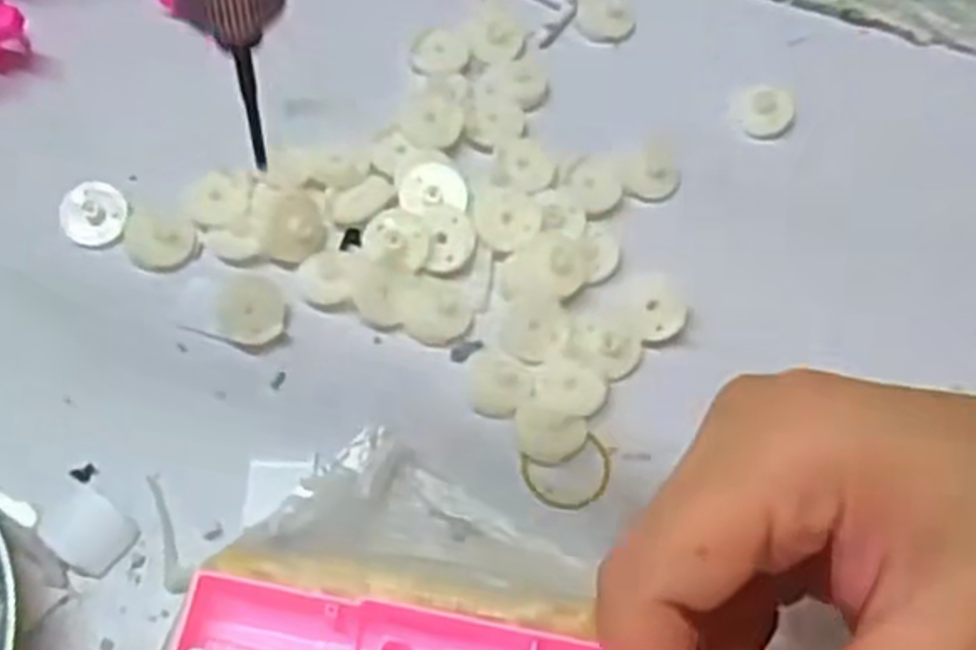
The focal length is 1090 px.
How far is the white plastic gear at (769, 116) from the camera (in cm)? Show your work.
Edge pixels: (736, 112), (795, 112)
Actual span ≈ 2.2 cm
Apparent span = 795 - 736 = 59 px
Distance from the camera = focal length * actual span / apparent span = 1090 * 2.2 / 59 = 40.6 cm
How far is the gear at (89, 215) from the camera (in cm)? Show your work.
Edge pixels: (58, 214), (129, 214)
Actual span ≈ 2.4 cm
Apparent span = 129 - 58 = 71 px
Distance from the camera = focal length * actual span / apparent span = 1090 * 2.4 / 71 = 36.8 cm
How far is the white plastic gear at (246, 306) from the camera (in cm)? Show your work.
Edge pixels: (250, 274), (250, 348)
Actual span ≈ 2.5 cm
Apparent span = 348 - 274 = 74 px
Distance from the camera = focal length * actual span / apparent span = 1090 * 2.5 / 74 = 36.8 cm
